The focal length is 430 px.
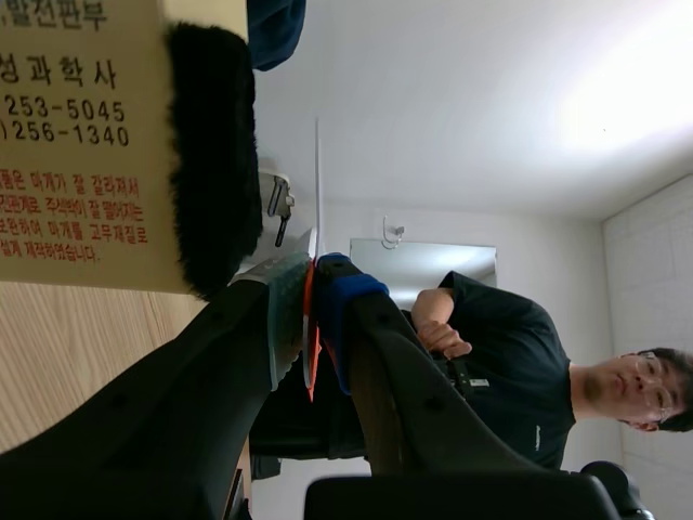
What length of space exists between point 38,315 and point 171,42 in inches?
6.95

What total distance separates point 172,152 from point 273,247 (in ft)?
8.352

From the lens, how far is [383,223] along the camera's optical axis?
8.985 ft

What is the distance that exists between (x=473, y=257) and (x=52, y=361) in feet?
8.703

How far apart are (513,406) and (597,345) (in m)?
2.109

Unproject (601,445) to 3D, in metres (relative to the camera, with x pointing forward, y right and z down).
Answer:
(2.446, 1.451, 1.099)

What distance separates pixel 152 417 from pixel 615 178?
2380 millimetres

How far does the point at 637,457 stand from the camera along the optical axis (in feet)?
7.430

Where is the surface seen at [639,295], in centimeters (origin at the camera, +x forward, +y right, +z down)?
(226.5, 154.7, 20.2)

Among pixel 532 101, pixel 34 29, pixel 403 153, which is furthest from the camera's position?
pixel 403 153

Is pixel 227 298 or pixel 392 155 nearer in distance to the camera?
pixel 227 298

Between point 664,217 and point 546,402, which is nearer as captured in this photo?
point 546,402

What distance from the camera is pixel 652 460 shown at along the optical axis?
2.148m

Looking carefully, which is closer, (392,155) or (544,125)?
(544,125)

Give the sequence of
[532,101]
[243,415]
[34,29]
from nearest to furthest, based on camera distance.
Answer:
1. [243,415]
2. [34,29]
3. [532,101]

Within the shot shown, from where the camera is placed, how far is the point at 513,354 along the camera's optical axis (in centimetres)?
87.6

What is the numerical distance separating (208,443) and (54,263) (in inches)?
5.08

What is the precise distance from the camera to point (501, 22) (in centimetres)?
118.8

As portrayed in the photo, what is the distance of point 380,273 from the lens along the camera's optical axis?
275.6 cm

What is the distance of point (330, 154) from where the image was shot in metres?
2.102

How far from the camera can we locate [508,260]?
2.680 m

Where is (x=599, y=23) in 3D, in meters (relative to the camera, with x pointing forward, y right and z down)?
(1.147, 0.675, -0.645)

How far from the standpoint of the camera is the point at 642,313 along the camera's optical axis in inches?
88.48
